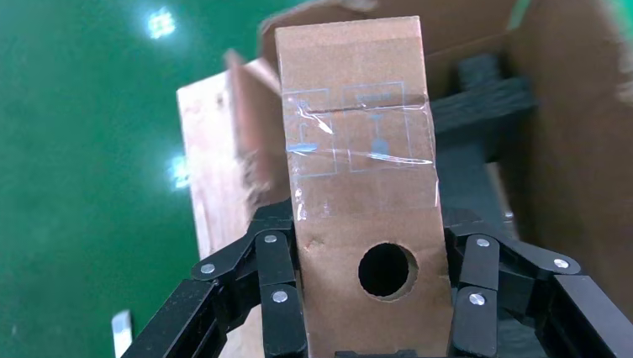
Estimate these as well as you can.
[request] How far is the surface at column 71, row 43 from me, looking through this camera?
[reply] 629 millimetres
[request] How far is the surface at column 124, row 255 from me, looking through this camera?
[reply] 553 millimetres
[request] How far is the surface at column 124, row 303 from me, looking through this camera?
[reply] 542 millimetres
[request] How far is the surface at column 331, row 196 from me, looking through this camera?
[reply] 131 millimetres
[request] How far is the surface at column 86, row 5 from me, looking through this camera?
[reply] 631 millimetres
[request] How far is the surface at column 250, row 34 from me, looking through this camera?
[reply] 543 millimetres
